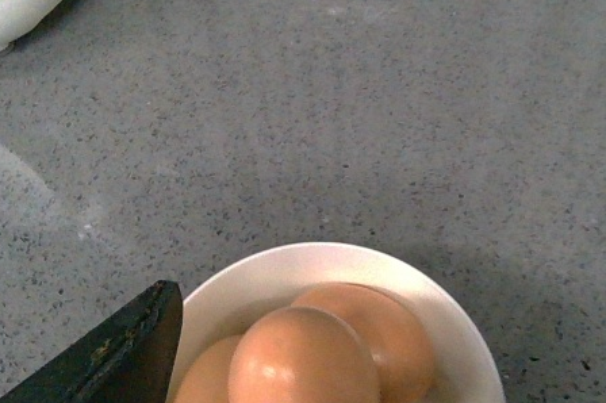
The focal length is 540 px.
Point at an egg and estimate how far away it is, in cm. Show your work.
Location: (302, 373)
Opposite edges: (229, 390), (379, 390)
Size in the image = 379 - 229 = 150 px
Physical size: about 4.2 cm
Depth = focal length * physical size / size in the image = 540 * 4.2 / 150 = 15.1 cm
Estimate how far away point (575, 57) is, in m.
0.34
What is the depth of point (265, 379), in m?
0.14
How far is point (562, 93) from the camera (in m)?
0.32
